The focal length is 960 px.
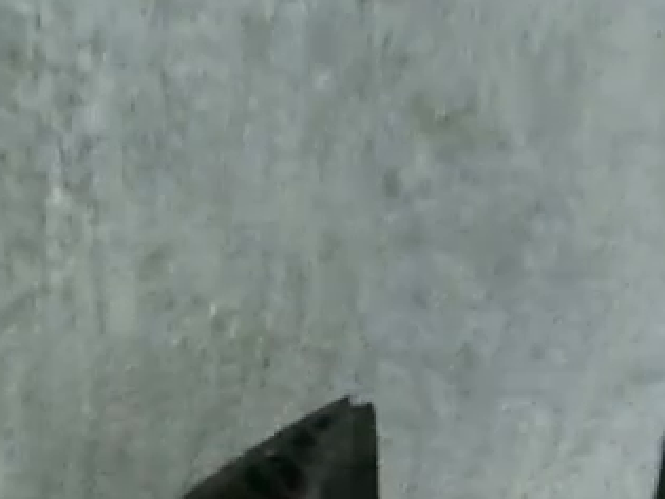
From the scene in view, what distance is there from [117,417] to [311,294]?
0.155 ft

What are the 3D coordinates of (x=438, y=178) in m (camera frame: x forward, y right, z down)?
(0.224, 0.025, -0.017)

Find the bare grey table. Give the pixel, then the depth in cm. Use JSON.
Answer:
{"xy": [404, 70], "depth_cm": 22.1}

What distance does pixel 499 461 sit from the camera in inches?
9.02

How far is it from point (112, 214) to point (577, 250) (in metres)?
0.12

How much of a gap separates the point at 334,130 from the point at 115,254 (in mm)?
55

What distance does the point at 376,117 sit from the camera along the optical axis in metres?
0.22

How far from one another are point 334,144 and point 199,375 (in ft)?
0.19

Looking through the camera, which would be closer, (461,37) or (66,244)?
(66,244)

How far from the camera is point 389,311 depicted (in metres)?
0.22

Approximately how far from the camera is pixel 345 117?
21.4 cm

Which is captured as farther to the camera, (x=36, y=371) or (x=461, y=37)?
(x=461, y=37)

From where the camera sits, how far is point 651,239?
25.3 centimetres

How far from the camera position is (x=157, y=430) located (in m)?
0.19

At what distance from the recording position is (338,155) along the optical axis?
21.3 cm

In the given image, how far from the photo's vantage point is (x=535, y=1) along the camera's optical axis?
23.8 centimetres

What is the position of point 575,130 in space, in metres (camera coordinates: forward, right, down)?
(0.242, 0.062, -0.031)
